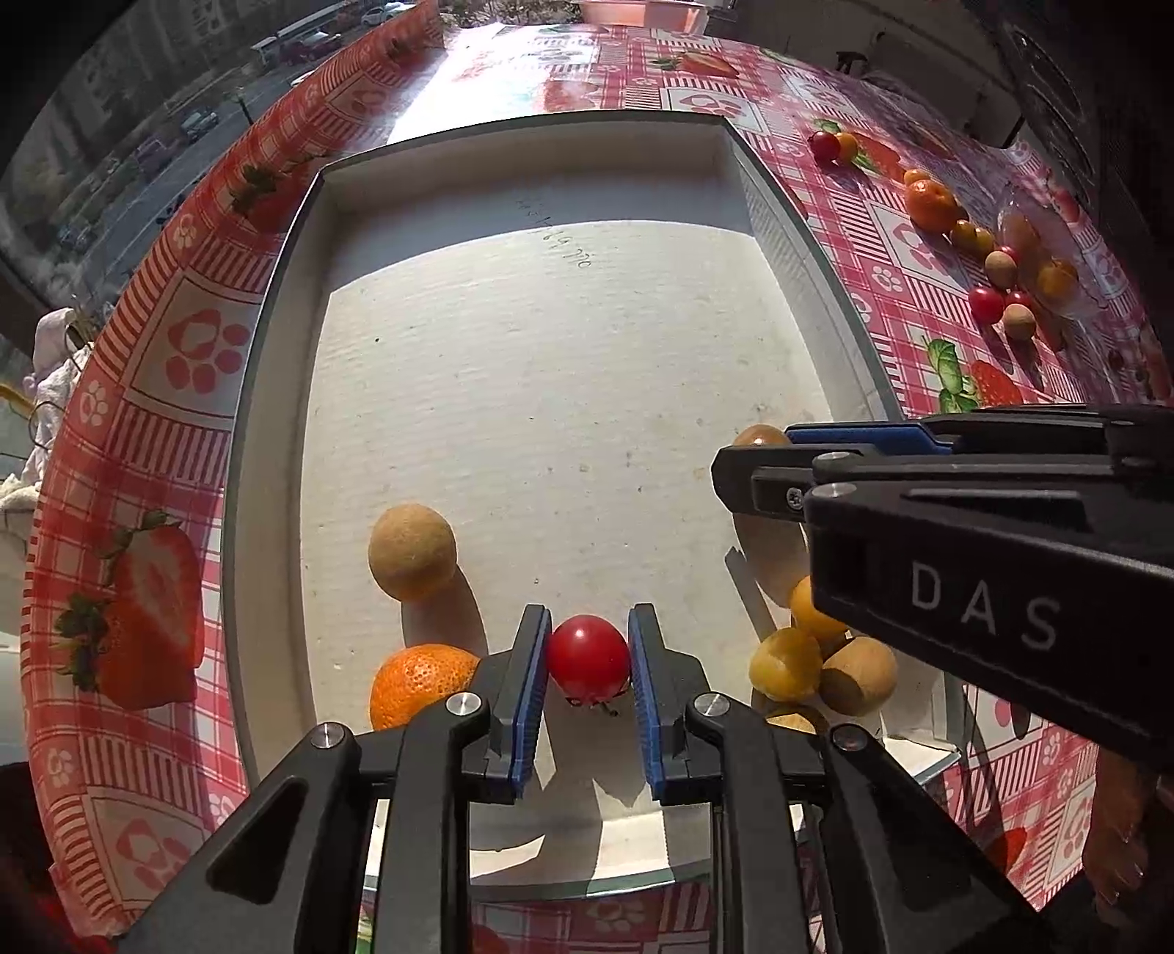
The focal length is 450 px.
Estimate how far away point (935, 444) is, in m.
0.093
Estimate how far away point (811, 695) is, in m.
0.111
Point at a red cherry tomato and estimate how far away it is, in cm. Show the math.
Pixel: (588, 660)
Edges: (562, 623), (616, 695)
Apparent size = √((616 - 562)² + (695 - 623)²) = 90 px
Actual size ≈ 2.3 cm
Distance = focal length × actual size / apparent size = 450 × 2.3 / 90 = 11.5 cm
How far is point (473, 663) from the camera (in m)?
0.109
